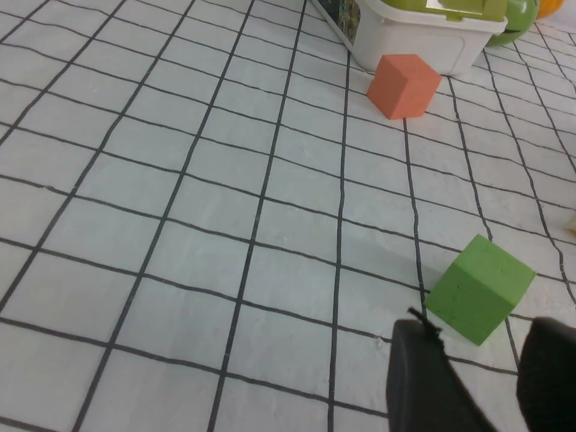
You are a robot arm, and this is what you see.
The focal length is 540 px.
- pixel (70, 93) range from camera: 33 cm
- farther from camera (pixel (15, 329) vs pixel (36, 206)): pixel (36, 206)
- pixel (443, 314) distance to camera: 28 cm
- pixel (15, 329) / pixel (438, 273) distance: 22 cm
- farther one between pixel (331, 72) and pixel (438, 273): pixel (331, 72)
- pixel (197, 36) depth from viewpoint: 43 cm
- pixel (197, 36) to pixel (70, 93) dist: 13 cm
